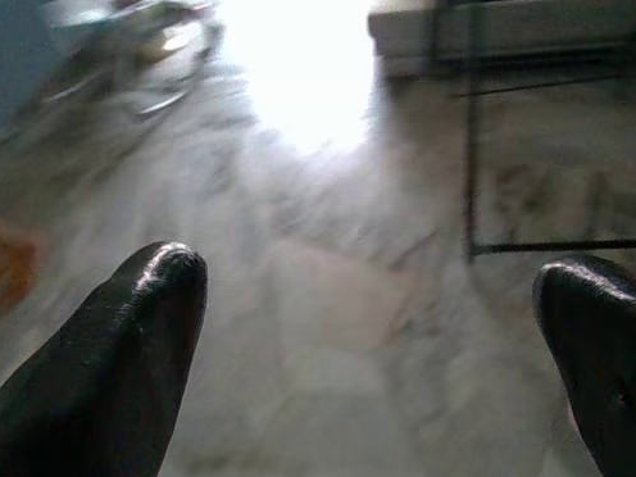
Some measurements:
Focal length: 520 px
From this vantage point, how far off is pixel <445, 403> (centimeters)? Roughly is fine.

Depth: 80 centimeters.

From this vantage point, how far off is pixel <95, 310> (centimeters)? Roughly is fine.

Depth: 7 centimeters.

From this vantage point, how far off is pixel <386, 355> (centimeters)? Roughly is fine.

Depth: 87 centimeters.

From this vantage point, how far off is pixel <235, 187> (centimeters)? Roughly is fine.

Depth: 124 centimeters.

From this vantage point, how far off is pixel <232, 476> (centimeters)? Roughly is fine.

Depth: 77 centimeters.

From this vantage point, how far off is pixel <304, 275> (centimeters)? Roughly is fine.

Depth: 101 centimeters.

